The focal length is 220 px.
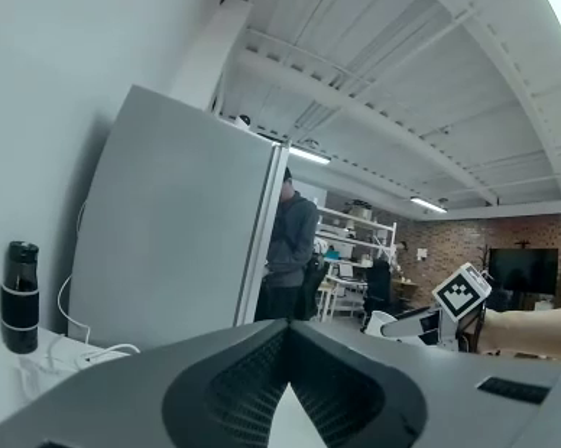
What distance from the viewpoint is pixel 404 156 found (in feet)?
10.38

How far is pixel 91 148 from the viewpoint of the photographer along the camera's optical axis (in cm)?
56.7

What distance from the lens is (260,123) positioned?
3.34 metres

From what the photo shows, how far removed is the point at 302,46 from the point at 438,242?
4376mm

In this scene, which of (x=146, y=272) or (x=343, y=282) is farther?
(x=343, y=282)

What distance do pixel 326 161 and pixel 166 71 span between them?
2579 millimetres

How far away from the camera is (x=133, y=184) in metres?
0.53

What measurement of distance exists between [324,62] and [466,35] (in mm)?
1318

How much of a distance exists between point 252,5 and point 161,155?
1749mm

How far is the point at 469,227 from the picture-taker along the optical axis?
11.371ft

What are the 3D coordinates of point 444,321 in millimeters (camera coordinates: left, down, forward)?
(-274, 172, 303)

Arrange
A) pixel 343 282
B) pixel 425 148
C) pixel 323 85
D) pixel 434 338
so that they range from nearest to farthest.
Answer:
pixel 434 338 → pixel 323 85 → pixel 425 148 → pixel 343 282

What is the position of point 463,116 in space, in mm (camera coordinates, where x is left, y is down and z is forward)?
(-2128, -1226, 1891)

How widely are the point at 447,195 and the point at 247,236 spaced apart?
443.8 centimetres

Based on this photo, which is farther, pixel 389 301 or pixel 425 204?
pixel 425 204

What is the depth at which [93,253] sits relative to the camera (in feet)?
1.61

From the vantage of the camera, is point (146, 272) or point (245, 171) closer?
point (146, 272)

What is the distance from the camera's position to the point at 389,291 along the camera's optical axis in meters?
2.90

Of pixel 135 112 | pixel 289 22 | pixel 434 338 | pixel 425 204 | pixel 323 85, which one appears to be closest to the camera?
pixel 434 338

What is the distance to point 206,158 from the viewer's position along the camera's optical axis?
2.059 feet

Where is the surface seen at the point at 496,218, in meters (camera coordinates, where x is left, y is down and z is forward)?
(-3.984, -0.010, 3.016)

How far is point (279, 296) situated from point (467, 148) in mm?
3252

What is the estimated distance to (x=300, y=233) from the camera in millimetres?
1407
